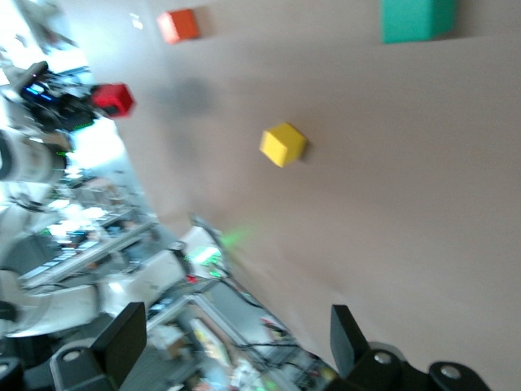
Q: Would the gripper have to move left or right to meet the blue block at [409, 20]? Reply in plain English.
A: Going by the photo, right.
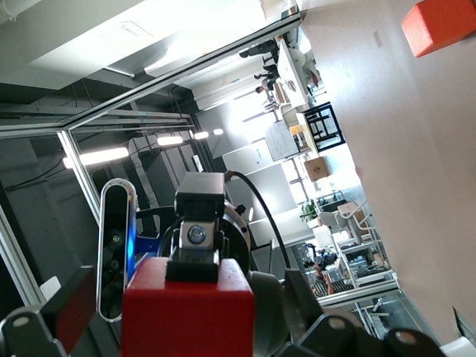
Q: Would the gripper have to move left or right to meet the red block at [441, 19]? Reply in plain English.
A: Going by the photo, right.
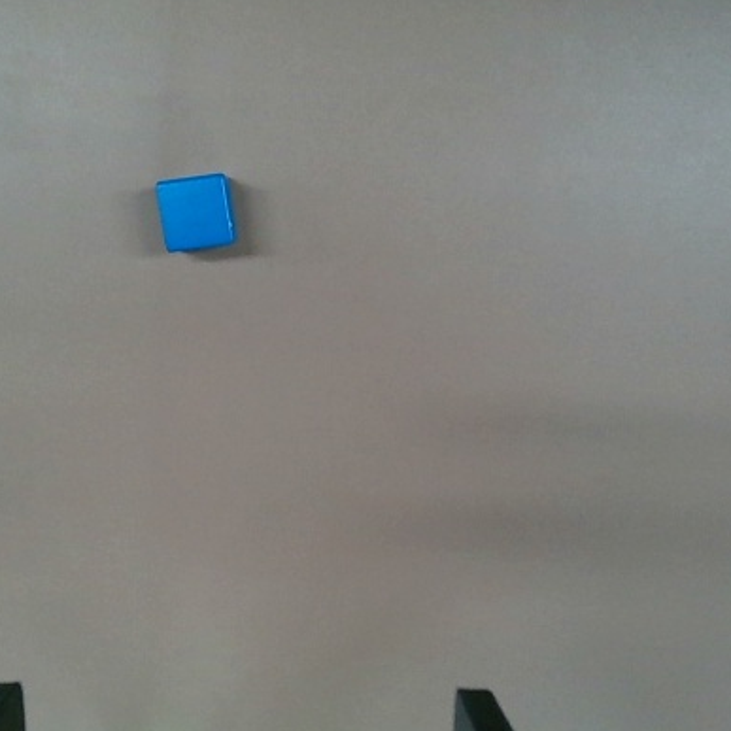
Q: Would the gripper have to move left or right to meet the blue block at [197, 204]? Reply in plain English.
A: Going by the photo, left.
